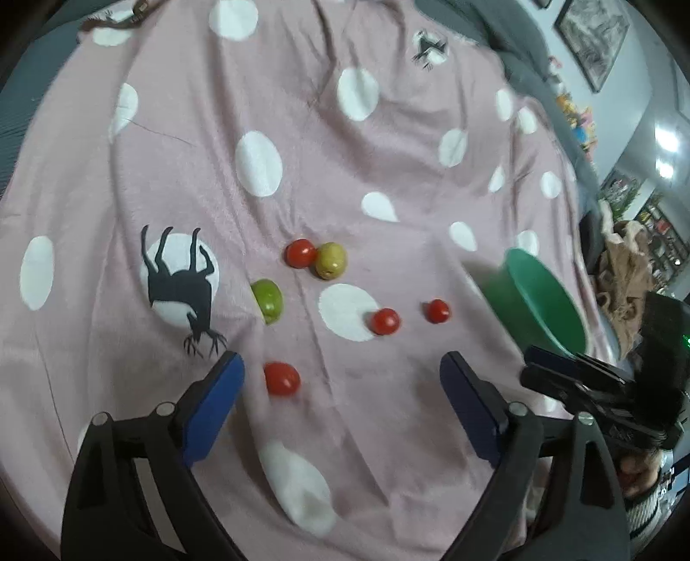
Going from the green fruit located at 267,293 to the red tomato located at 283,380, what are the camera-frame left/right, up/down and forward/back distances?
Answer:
0.9 inches to the right; 2.5 inches down; 1.6 inches back
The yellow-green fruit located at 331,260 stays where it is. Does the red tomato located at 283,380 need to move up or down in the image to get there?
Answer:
Up
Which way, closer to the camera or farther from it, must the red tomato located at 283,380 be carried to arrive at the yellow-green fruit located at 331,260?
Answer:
Farther
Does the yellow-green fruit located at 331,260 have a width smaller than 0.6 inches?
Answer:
No
